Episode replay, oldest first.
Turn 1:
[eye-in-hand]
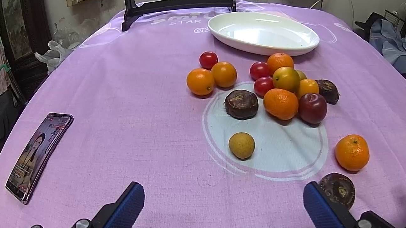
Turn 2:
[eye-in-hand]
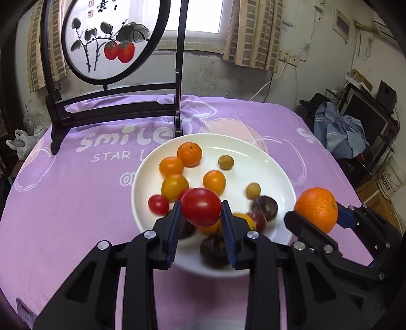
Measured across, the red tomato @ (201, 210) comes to 0.029 m.
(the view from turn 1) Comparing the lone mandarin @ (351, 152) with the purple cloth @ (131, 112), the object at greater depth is the purple cloth.
